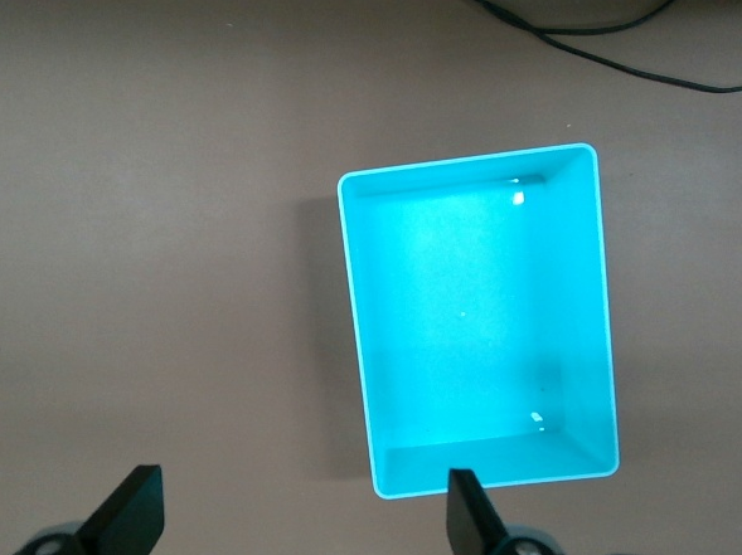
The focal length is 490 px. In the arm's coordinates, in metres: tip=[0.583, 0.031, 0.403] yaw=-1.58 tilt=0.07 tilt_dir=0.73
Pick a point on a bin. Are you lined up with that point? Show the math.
Bin: at (359, 326)
Spot straight below the gripper: (346, 332)
Gap right in the picture ≈ 0.016 m
Gap up in the picture ≈ 0.016 m
Picture right, in the arm's axes = (cos(yaw), sin(yaw)) = (cos(-1.58), sin(-1.58)) = (-0.009, -1.000)
Picture up, in the arm's axes = (-sin(yaw), cos(yaw)) = (1.000, -0.009)
Move = gap right * picture right + gap up * picture up = 0.016 * (-0.009, -1.000) + 0.016 * (1.000, -0.009) = (0.016, -0.016) m
New position = tip + move = (0.583, 0.031) + (0.016, -0.016) = (0.599, 0.015) m
Distance to move = sqrt(0.016^2 + (-0.016)^2) = 0.023 m
Lined up (within 0.02 m)? 0.023 >= 0.02, so no
